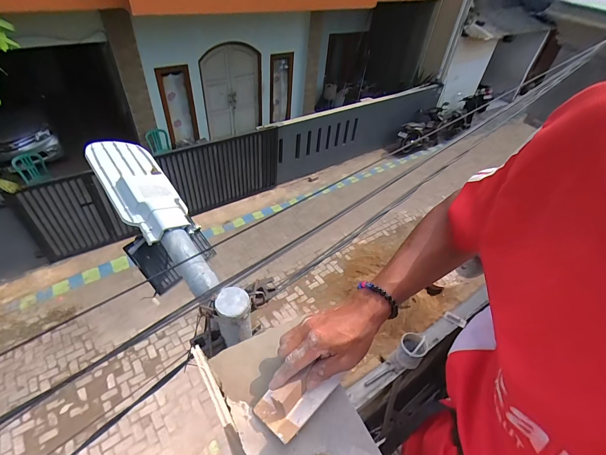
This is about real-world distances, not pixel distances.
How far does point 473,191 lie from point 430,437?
0.307 metres

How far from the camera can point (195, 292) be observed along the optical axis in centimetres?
64.7

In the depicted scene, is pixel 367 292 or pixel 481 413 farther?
pixel 367 292

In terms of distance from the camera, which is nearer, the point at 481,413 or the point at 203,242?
the point at 481,413

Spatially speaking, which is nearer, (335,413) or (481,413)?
(481,413)

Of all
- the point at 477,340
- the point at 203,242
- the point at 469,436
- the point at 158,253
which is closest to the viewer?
the point at 469,436

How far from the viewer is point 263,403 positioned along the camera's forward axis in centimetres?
38.9

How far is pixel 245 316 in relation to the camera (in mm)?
564

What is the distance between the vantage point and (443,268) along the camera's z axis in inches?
16.84

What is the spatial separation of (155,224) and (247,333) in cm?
30.8

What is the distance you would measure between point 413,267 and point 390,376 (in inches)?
78.48

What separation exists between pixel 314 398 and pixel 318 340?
0.262 ft

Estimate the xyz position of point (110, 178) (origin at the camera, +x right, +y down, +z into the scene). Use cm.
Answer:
(-44.8, -11.3, 74.4)

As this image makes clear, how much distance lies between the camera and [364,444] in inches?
14.49

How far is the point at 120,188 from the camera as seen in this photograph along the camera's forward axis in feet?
2.330

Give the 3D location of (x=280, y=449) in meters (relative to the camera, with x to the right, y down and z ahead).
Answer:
(-0.025, 0.250, 0.359)

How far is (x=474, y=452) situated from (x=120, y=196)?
0.749m

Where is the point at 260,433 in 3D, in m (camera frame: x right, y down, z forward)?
(-0.049, 0.238, 0.370)

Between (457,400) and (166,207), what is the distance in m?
0.651

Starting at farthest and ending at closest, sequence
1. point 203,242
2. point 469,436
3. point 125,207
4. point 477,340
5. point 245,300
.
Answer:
point 203,242
point 125,207
point 245,300
point 477,340
point 469,436

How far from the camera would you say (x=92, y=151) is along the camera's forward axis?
74.9cm

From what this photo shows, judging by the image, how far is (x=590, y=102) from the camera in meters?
0.212

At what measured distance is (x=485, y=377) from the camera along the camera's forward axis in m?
0.348
